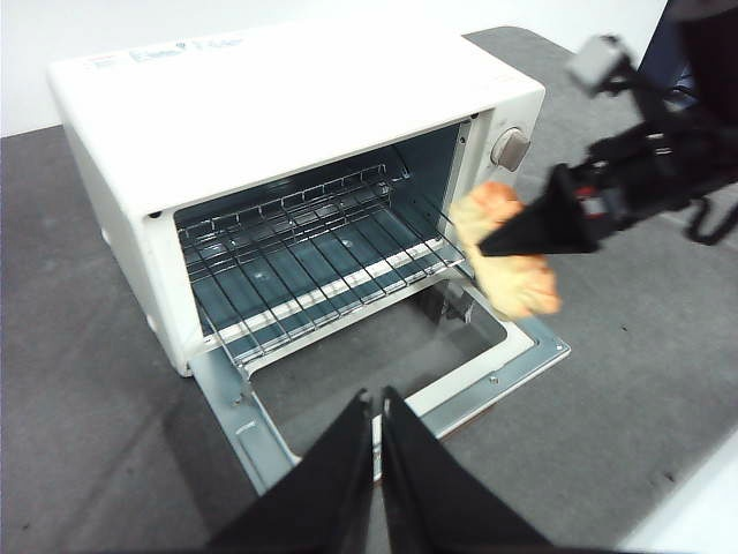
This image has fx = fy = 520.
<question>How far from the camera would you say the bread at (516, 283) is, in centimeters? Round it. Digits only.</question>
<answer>39</answer>
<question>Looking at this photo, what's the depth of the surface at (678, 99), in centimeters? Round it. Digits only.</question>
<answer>32</answer>
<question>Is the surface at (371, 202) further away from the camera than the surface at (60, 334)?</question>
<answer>yep</answer>
